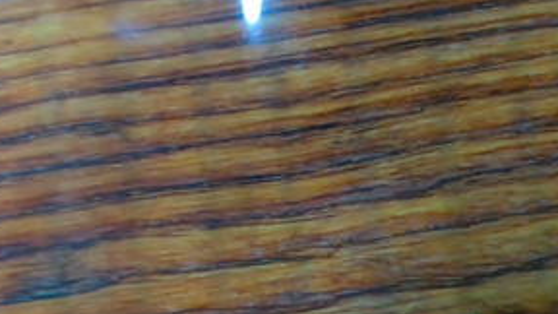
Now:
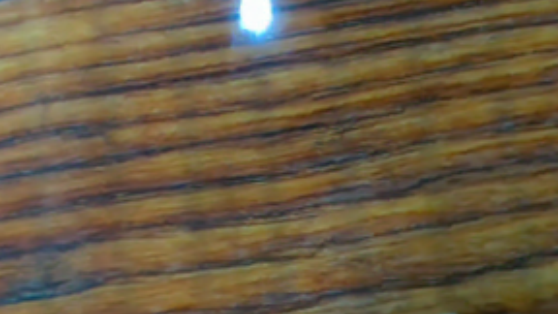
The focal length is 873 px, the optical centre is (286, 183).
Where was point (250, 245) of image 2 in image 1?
[267, 244]
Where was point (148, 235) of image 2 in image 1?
[164, 233]
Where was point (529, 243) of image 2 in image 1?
[547, 244]
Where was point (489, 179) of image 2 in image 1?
[507, 180]
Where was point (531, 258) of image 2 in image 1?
[549, 260]
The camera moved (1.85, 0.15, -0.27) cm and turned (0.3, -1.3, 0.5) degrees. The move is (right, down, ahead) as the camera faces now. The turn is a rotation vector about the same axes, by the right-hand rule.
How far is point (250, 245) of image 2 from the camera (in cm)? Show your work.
Same point in image 1: (267, 244)
Lens distortion: small
Corrected for the turn = (267, 244) rotated by (-0.3, 1.3, -0.5) degrees = (287, 249)
Shift in x = 287 - 250 = 37 px
Pixels from centre = 287 - 286 = 1 px
Depth = (focal length * move right - pixels from centre * move ahead) / shift = (873 * 1.85 - 1 * (-0.27)) / 37 = (1615.05 - (-0.27)) / 37 = 1615.32 / 37 = 43.7 cm
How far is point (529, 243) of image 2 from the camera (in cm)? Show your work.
Same point in image 1: (547, 244)
Lens distortion: small
Corrected for the turn = (547, 244) rotated by (-0.3, 1.3, -0.5) degrees = (569, 247)
Shift in x = 569 - 529 = 40 px
Pixels from centre = 569 - 286 = 283 px
Depth = (focal length * move right - pixels from centre * move ahead) / shift = (873 * 1.85 - 283 * (-0.27)) / 40 = (1615.05 - (-76.41)) / 40 = 1691.46 / 40 = 42.3 cm
